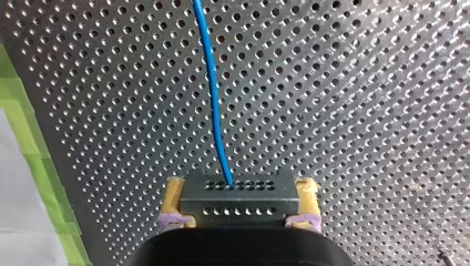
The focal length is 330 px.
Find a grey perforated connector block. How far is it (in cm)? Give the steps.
Location: (253, 203)
Opposite edges: (181, 198), (298, 198)
Apparent size = 298 - 181 = 117 px
True size ≈ 3.9 cm
Distance = focal length × true size / apparent size = 330 × 3.9 / 117 = 11.0 cm
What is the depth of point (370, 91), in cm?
37.2
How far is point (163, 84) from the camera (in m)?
0.392
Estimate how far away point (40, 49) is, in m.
0.388
